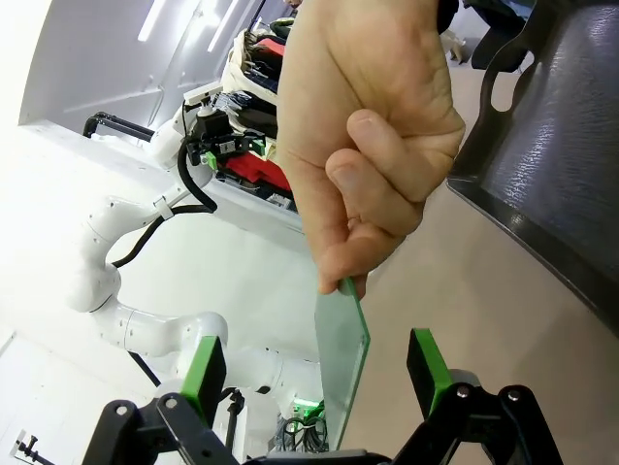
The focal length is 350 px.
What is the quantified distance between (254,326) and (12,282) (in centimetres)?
190.3

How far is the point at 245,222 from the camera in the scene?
76.51 inches

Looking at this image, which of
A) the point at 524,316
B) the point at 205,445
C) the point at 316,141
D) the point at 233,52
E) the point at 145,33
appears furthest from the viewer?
the point at 145,33

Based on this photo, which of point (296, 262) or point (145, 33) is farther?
point (145, 33)

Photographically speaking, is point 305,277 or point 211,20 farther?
point 211,20

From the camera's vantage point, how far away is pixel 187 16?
318.5 centimetres

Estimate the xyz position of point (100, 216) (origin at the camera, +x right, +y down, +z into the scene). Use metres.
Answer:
(-0.485, -0.038, 0.715)

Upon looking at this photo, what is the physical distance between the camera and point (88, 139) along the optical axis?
1778 millimetres

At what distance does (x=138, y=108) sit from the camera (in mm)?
3232

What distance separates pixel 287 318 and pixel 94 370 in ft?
5.929

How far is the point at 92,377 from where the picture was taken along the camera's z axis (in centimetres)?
240.6

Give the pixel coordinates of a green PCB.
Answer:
[343, 354]

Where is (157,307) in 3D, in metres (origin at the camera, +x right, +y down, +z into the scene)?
(-0.910, 0.443, 1.936)

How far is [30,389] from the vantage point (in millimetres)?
1982

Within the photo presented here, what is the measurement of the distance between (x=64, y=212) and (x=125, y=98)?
5.478ft

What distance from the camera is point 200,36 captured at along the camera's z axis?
3.848 m

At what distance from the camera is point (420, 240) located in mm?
524

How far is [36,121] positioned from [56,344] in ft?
5.776
